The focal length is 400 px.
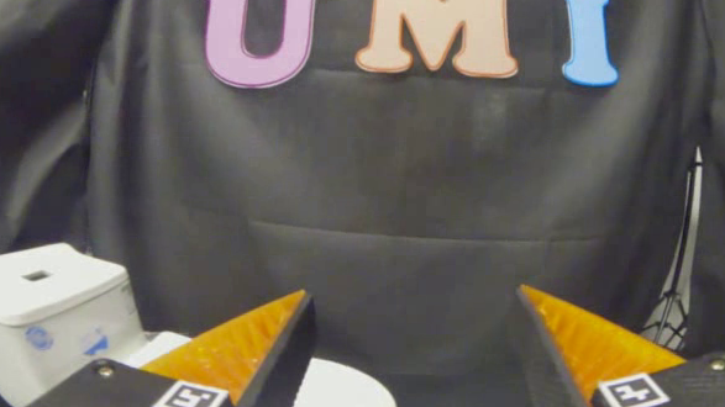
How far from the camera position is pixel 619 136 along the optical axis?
0.788 meters

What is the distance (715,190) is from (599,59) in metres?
0.579

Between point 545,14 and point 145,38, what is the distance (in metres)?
0.994

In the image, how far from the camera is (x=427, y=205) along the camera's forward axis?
83.4 cm

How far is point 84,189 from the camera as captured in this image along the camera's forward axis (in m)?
0.788

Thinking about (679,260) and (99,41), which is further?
(679,260)

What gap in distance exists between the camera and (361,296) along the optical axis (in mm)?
858

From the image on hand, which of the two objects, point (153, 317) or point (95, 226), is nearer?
point (95, 226)

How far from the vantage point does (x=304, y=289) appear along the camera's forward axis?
87.0 cm

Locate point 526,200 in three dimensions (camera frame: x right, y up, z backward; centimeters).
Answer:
(35.0, 0.0, -82.0)

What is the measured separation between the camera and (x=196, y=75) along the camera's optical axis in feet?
2.844

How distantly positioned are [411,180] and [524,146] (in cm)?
26.0

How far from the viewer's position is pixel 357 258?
0.852 meters

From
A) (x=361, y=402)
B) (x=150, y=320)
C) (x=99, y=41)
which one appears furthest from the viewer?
(x=150, y=320)

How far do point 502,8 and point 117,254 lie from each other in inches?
43.56

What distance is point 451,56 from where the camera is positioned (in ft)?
2.574

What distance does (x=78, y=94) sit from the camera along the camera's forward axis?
2.433ft

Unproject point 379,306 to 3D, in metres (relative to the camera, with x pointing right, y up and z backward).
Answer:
(0.032, -0.258, -0.856)

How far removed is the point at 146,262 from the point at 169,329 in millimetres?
205

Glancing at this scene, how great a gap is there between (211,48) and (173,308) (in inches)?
28.53

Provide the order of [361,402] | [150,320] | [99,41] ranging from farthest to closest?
[150,320] > [99,41] > [361,402]

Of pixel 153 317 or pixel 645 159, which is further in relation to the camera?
pixel 153 317

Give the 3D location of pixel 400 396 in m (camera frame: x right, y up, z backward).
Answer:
(0.074, -0.547, -0.884)
